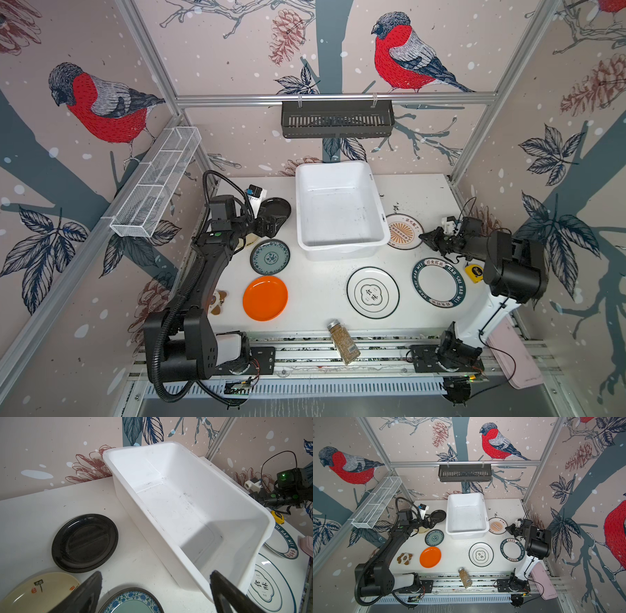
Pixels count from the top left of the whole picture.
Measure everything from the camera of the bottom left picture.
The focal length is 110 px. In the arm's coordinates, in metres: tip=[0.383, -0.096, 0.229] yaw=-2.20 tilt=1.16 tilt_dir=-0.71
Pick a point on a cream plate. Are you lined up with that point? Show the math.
Cream plate: pixel (33, 597)
Going straight down, the gripper lands at: (137, 597)
Error right in the picture ~ -0.205 m
Error up in the picture ~ 0.000 m
Picture right, in the arm's axes = (cos(yaw), sin(yaw)) = (cos(-2.20), sin(-2.20)) = (-0.589, -0.808)
Picture up, in the arm's axes = (-sin(yaw), cos(yaw)) = (0.808, -0.589)
Move = error right * picture right + error up * picture up = -0.205 * (-0.589, -0.808) + 0.000 * (0.808, -0.589) = (0.121, 0.166) m
New position = tip + move = (0.383, -0.096) + (0.121, 0.166) = (0.504, 0.070) m
Length of the move = sqrt(0.121**2 + 0.166**2) = 0.205 m
Lined up (within 0.02 m)? 0.205 >= 0.02, so no
